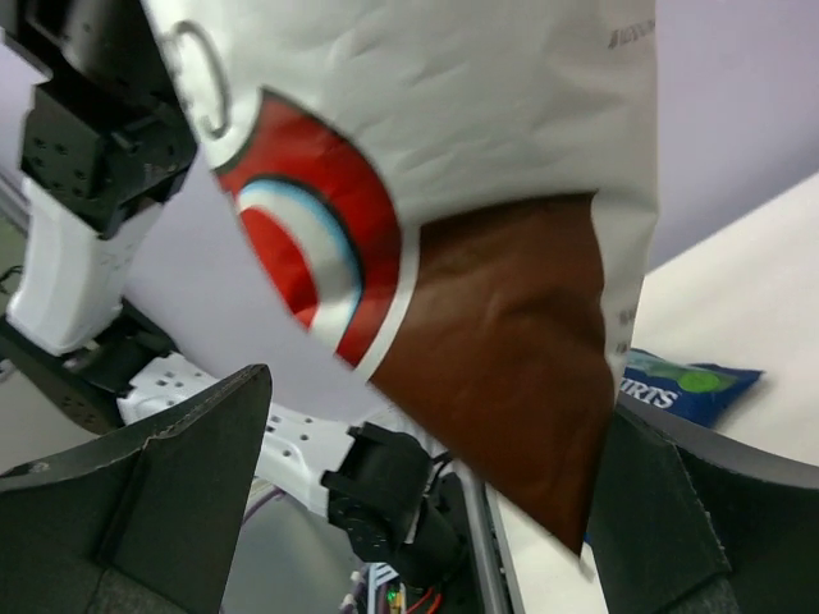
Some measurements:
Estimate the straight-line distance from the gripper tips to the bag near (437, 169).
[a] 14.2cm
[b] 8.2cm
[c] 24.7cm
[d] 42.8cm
[b]
